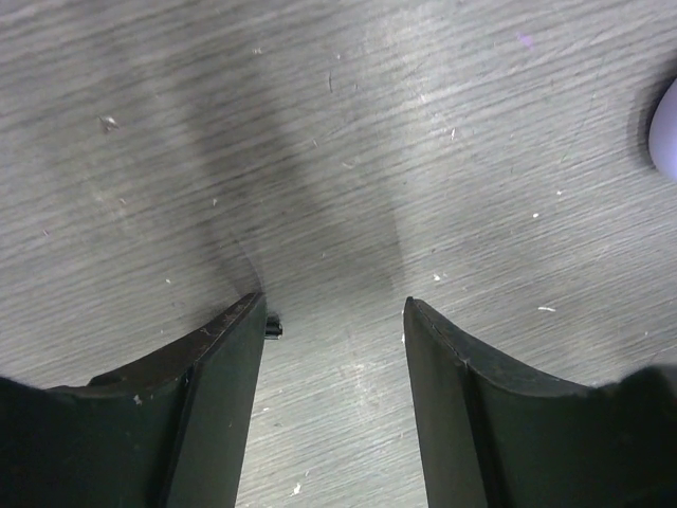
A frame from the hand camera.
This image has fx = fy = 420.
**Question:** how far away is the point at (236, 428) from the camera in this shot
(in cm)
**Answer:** approx. 11.0 centimeters

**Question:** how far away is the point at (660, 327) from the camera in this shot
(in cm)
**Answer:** approx. 21.0 centimeters

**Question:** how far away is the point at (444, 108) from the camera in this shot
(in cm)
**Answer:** approx. 13.1 centimeters

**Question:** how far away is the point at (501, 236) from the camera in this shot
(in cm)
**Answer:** approx. 16.0 centimeters

